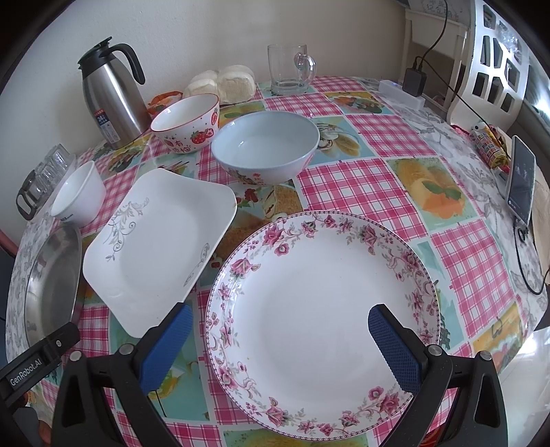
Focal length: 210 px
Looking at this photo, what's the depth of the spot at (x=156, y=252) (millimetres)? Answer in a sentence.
From the viewpoint of this photo, the spot at (x=156, y=252) is 198 millimetres away.

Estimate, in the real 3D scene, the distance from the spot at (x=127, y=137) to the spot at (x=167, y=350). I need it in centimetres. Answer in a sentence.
The Euclidean distance from the spot at (x=127, y=137) to the spot at (x=167, y=350) measures 49.3 centimetres.

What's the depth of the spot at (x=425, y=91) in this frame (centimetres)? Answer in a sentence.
The spot at (x=425, y=91) is at a depth of 42.0 centimetres.

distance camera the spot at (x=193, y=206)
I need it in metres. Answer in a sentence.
From where the picture was taken, the spot at (x=193, y=206) is about 0.216 metres away.

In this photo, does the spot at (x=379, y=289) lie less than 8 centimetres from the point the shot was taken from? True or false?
False

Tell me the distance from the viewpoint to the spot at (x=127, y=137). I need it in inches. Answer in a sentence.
The z-distance from the camera to the spot at (x=127, y=137) is 13.6 inches.

